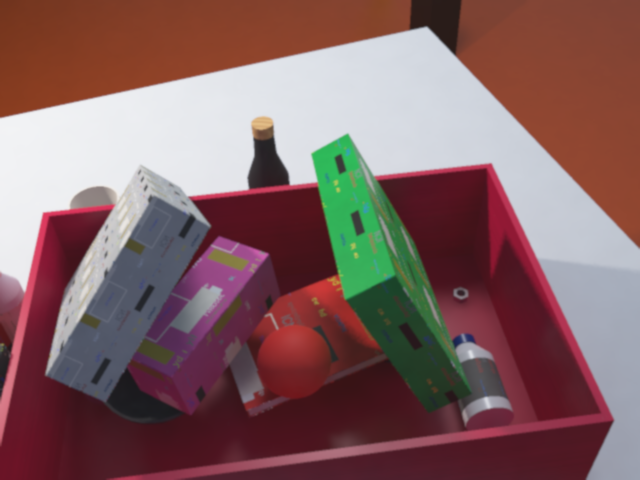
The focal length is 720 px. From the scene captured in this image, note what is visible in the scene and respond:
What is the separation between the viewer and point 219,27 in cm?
355.1

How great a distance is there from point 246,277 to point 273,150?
229 mm

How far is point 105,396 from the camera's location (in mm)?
669

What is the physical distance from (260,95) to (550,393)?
2.757ft

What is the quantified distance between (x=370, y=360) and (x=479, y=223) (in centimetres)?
29.2

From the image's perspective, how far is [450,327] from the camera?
0.985 meters

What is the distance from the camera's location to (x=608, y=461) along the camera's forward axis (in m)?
0.840

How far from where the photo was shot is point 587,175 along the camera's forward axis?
8.710 feet

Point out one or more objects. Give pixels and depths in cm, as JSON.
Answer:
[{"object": "bottle", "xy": [483, 386], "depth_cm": 84.8}]

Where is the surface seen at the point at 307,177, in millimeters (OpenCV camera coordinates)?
(-21, -107, 1229)

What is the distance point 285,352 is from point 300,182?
491mm

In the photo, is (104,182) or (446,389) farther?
(104,182)

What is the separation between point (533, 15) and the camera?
3525 mm

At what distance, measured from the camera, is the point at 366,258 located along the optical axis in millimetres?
700

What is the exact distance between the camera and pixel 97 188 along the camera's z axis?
1.092 m

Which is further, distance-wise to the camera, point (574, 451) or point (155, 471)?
point (155, 471)

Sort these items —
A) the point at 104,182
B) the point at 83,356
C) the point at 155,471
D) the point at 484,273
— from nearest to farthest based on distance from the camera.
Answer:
the point at 83,356 < the point at 155,471 < the point at 484,273 < the point at 104,182

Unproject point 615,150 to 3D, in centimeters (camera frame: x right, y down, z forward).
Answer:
(113.7, -34.4, 275.3)
